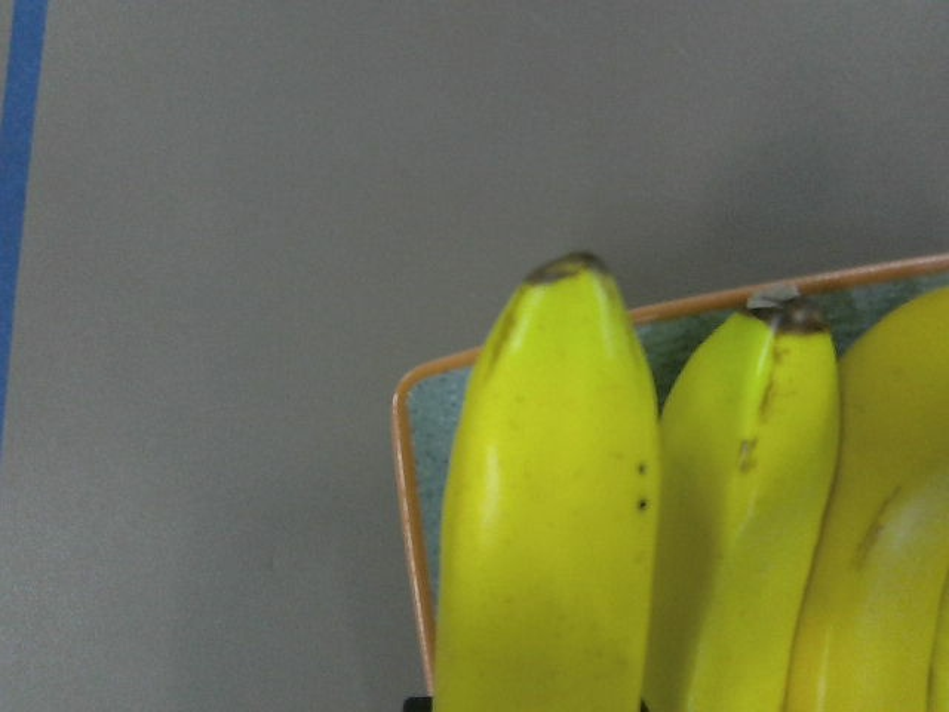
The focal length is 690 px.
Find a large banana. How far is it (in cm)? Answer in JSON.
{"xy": [552, 497], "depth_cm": 9.9}
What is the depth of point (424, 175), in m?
0.22
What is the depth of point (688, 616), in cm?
14.7
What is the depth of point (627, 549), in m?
0.10
